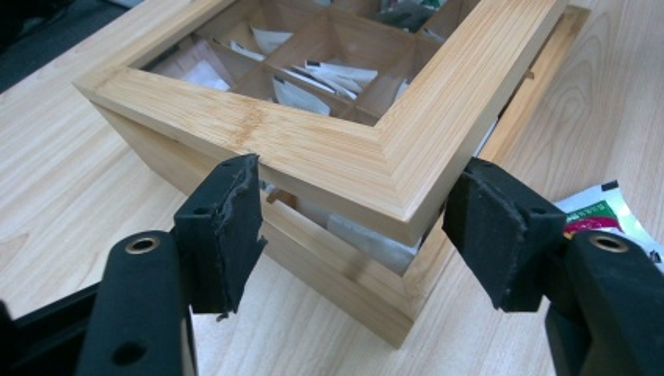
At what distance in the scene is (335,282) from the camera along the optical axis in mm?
156

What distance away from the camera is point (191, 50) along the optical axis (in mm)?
239

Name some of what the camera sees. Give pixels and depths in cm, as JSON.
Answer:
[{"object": "loose packet", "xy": [599, 212], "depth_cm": 20.6}]

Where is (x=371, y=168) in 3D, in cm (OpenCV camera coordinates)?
(1.2, -0.5, 9.6)

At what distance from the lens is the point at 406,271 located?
0.437 feet

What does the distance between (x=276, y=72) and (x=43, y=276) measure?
0.210 metres

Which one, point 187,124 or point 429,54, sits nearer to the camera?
point 187,124

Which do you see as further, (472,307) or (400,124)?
(472,307)

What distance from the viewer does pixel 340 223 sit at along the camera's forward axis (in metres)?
0.148

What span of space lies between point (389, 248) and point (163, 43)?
0.681ft

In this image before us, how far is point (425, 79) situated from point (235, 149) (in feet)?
0.231

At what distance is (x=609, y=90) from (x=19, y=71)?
6.815 ft

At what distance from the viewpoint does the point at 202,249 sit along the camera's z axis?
7.6cm

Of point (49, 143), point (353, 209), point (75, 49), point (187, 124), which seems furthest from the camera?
point (75, 49)

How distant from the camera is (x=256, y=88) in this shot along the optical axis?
21.2 cm

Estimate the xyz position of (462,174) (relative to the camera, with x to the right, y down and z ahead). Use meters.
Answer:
(0.038, -0.004, 0.097)

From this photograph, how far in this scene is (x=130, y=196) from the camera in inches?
10.20

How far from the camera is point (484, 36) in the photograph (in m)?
0.124
